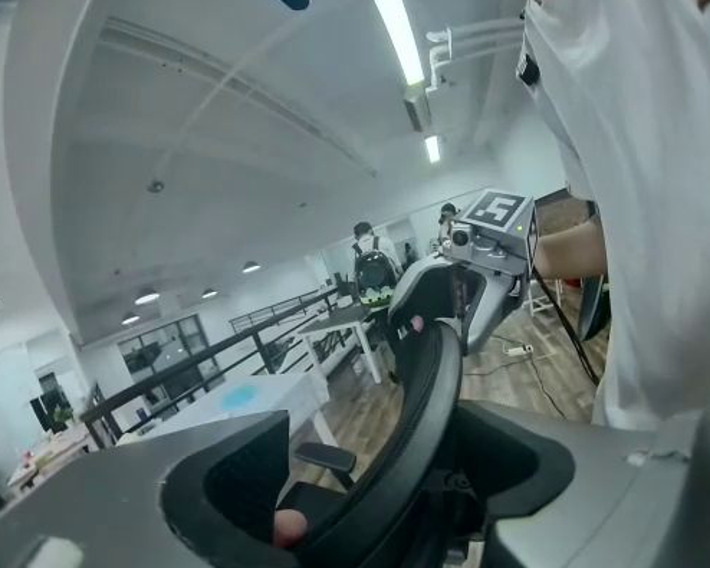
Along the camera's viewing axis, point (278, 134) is 2.7 m out.
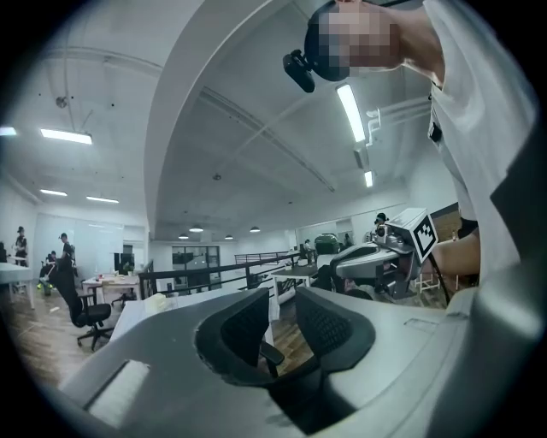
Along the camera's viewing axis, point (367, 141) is 1.8 m out.
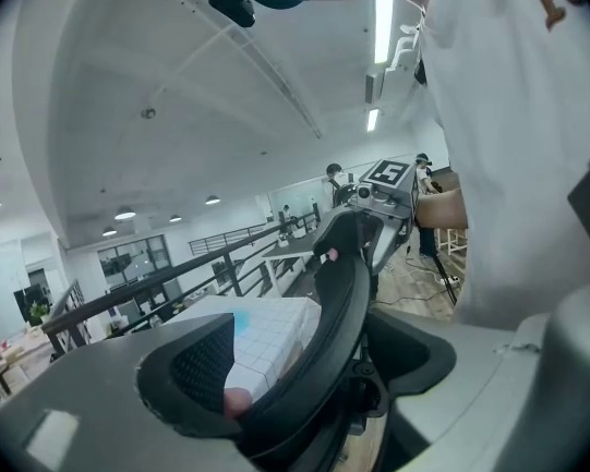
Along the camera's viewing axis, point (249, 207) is 5.2 m out.
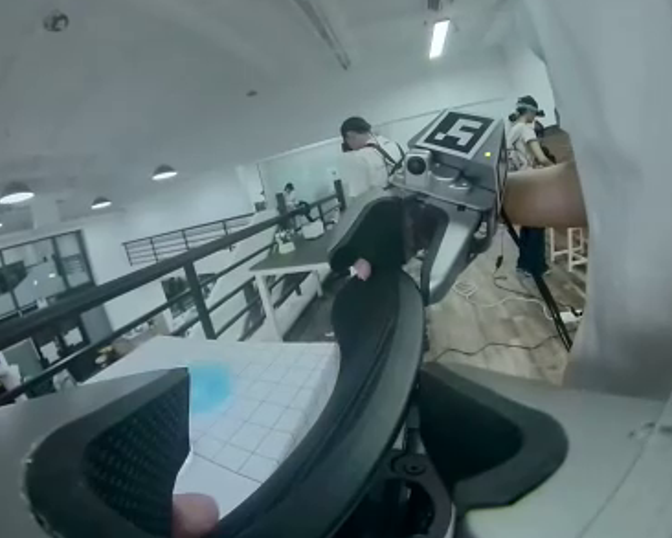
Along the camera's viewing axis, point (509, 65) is 3.7 m out.
